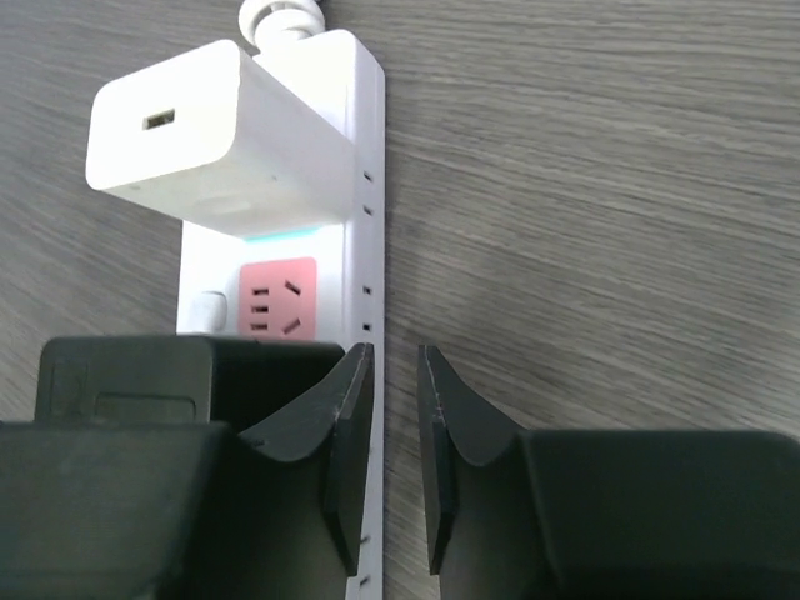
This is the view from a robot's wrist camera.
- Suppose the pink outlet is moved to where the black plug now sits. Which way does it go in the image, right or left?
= left
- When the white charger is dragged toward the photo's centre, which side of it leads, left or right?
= right
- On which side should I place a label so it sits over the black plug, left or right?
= left
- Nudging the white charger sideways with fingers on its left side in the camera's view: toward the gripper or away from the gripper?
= toward the gripper
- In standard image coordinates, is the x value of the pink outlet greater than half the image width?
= no
